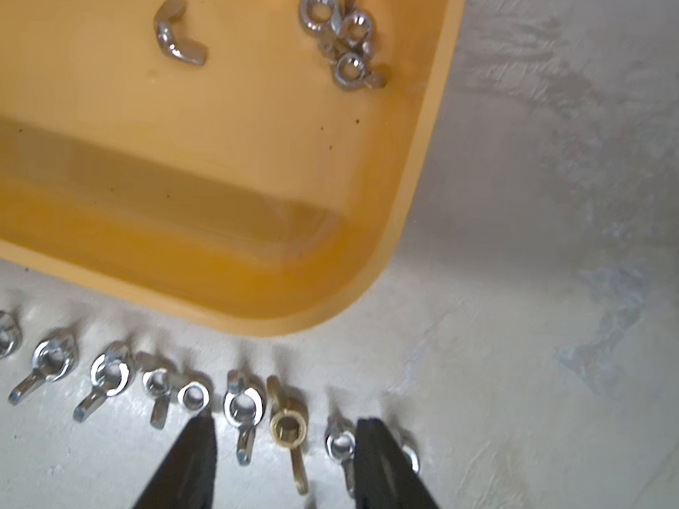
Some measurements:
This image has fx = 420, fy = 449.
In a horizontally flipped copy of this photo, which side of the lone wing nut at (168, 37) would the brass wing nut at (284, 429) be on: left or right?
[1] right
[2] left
2
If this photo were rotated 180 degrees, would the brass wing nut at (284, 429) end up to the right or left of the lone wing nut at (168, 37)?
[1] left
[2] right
1
